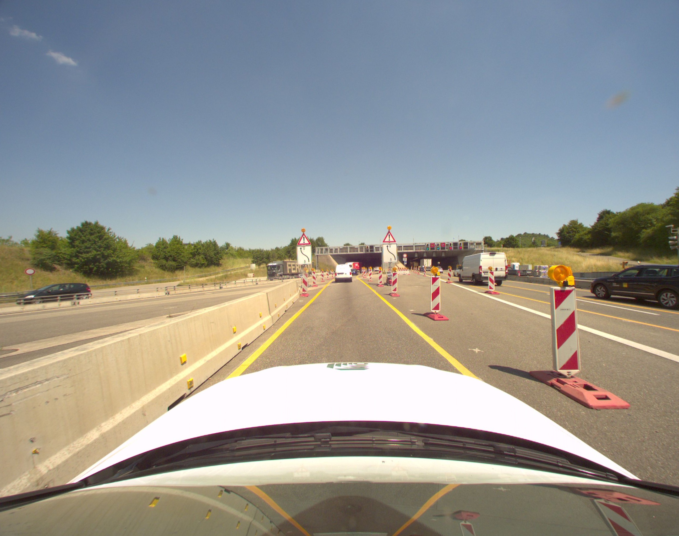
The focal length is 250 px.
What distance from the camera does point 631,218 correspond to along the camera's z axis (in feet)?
171

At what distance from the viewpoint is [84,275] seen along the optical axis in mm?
41831

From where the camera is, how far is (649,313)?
8240 millimetres

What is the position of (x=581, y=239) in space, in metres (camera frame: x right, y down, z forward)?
(69.77, -7.78, 74.75)

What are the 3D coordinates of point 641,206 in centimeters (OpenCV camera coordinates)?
(6054, -1213, 5174)

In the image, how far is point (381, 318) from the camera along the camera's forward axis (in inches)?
302

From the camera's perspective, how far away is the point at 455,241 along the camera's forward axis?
78187mm

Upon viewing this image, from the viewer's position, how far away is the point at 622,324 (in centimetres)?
670

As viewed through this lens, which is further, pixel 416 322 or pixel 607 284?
pixel 607 284

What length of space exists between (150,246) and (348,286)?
198 feet

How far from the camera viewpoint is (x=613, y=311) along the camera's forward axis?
8716mm

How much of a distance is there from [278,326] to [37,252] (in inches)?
2072

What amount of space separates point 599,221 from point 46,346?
3781 inches

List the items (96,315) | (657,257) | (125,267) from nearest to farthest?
1. (96,315)
2. (657,257)
3. (125,267)

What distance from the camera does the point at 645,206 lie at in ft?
167

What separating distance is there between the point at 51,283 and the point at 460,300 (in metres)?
51.6

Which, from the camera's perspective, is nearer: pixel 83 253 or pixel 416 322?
pixel 416 322

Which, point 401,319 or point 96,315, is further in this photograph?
point 96,315

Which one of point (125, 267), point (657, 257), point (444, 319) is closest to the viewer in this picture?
point (444, 319)

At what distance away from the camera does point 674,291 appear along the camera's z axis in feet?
30.1

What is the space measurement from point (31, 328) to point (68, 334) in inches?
122

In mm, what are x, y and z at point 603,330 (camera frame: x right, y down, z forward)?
(6169, 1501, 6035)

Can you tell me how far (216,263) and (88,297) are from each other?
60.4 metres
